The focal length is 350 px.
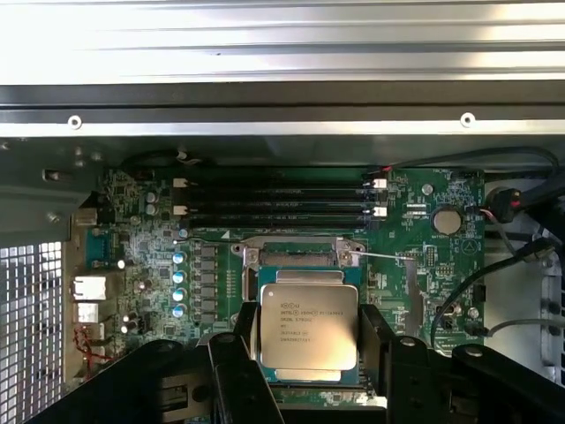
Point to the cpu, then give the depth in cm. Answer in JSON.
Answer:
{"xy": [310, 327], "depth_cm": 13.9}

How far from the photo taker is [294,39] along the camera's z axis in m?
0.29

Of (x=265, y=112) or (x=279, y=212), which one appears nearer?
(x=265, y=112)

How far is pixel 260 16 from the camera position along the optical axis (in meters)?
0.29

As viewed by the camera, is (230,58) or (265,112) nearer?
(265,112)

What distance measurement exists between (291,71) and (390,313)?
211mm

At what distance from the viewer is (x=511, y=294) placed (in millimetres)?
278

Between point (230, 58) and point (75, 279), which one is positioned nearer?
point (75, 279)

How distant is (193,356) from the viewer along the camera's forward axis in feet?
0.33

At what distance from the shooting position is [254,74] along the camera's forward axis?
29.2 centimetres

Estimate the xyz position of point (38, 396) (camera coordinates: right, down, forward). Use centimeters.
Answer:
(-15.0, 11.1, 21.2)

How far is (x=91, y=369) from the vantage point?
261 millimetres

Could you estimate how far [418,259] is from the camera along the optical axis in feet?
0.88

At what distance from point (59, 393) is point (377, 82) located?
27.3cm

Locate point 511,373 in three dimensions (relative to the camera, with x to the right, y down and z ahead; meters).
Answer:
(0.058, 0.040, 0.087)

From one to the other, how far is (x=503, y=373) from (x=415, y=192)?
19.6 centimetres

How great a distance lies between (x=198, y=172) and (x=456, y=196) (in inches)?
7.92

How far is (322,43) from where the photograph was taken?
289 millimetres
